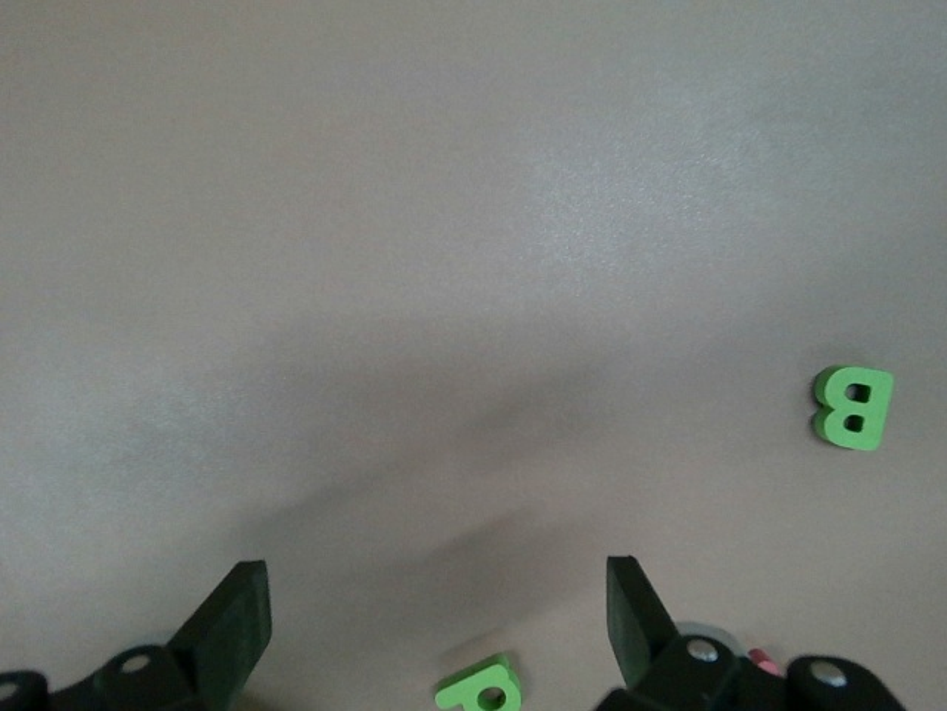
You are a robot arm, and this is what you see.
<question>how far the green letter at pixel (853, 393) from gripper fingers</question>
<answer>175mm.</answer>
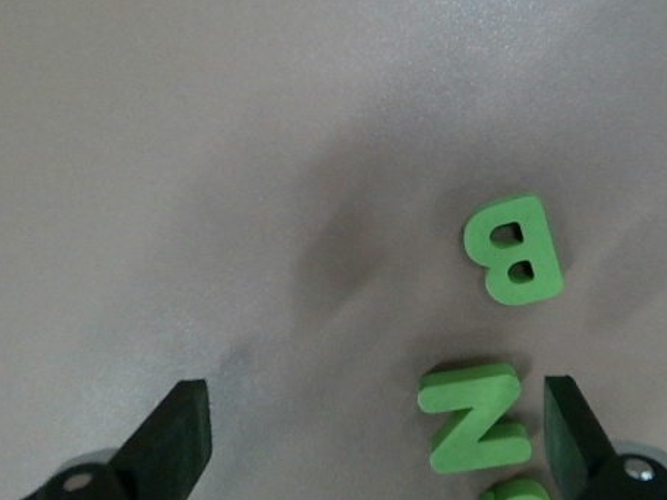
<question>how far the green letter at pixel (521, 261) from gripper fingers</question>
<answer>56mm.</answer>
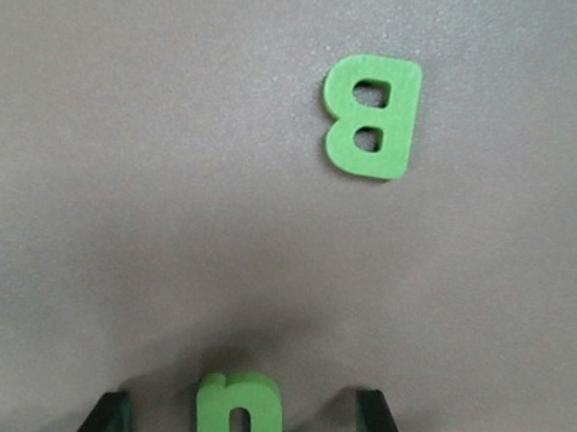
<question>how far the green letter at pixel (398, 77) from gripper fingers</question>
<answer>105mm.</answer>
